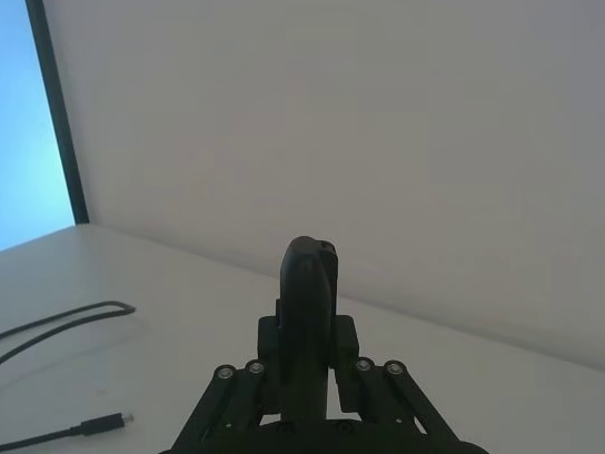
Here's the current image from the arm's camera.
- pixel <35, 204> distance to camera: 98.7 cm.
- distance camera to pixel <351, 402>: 14.3 cm.
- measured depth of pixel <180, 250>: 62.8 cm.
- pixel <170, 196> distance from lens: 63.7 cm.
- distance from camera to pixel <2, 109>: 92.9 cm.
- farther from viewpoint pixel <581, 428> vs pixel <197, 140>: Pixel <197, 140>.
